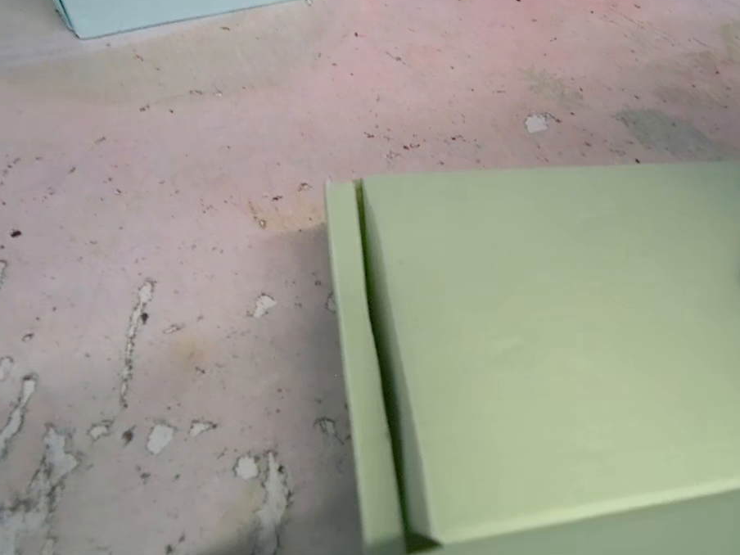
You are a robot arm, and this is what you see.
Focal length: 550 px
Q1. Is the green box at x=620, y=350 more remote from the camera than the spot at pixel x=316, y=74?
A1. no

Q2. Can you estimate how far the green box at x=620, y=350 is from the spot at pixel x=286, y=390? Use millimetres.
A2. 99 millimetres

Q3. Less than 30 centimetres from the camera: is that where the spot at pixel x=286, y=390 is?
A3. yes

